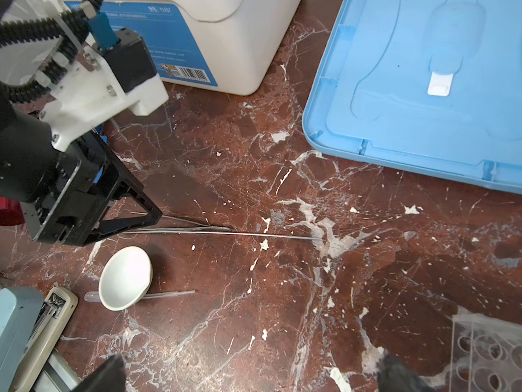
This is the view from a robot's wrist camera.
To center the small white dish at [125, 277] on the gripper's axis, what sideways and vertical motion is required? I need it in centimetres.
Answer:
left by 13.6 / down by 9.4
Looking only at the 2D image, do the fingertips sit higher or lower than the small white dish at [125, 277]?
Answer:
Lower
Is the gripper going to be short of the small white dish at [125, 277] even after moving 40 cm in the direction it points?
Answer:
Nope
